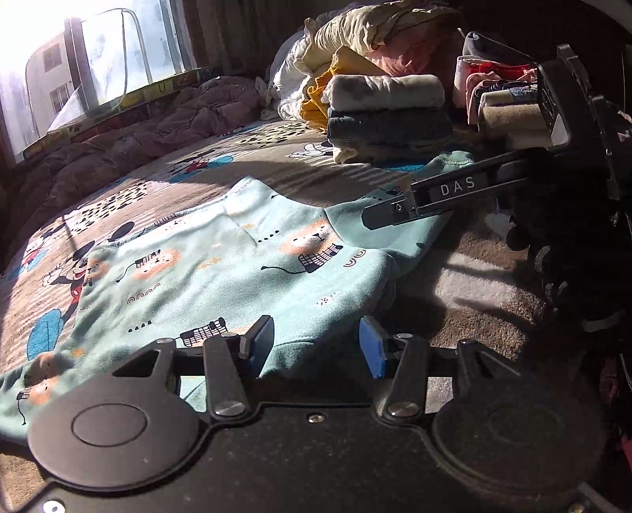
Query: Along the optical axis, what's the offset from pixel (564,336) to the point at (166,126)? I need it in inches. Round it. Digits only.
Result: 45
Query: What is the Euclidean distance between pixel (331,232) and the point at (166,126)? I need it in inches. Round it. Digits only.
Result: 56
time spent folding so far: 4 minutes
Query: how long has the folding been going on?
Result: 4 minutes
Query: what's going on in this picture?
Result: a gripper is held over a sunlit bed where a light teal printed garment is spread out, with another gripper arm touching it and folded clothes stacked behind.
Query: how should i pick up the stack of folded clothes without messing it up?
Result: support it from underneath with both sides held steady, and lift it slowly so the layers stay level.
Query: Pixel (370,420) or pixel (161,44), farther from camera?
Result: pixel (161,44)
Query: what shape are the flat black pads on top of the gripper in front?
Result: round, like discs
